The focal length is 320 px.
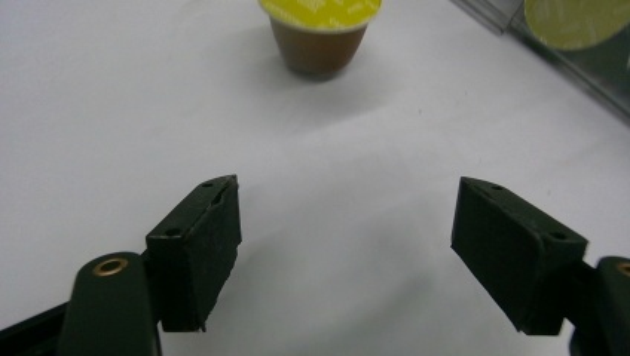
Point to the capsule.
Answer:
[320,34]

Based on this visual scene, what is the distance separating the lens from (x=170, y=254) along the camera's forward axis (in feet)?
0.25

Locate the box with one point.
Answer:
(565, 55)
